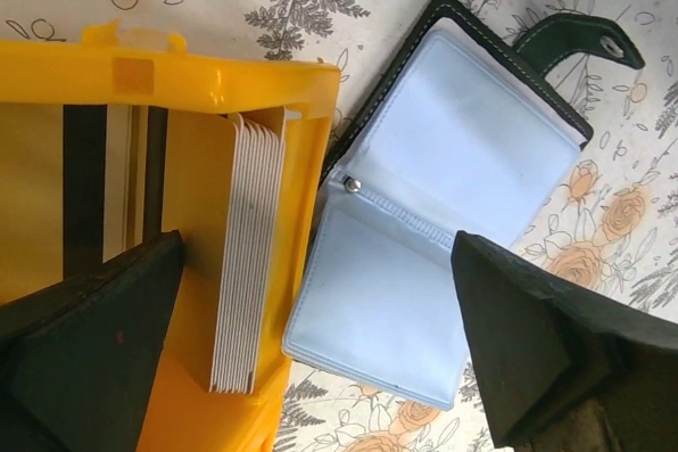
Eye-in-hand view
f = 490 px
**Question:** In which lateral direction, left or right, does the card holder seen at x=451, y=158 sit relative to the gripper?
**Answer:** right

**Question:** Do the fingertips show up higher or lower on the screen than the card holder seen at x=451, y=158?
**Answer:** lower

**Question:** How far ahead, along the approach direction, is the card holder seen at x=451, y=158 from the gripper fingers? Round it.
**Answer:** 5 centimetres

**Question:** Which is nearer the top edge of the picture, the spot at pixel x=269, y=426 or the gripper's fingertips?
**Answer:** the gripper's fingertips

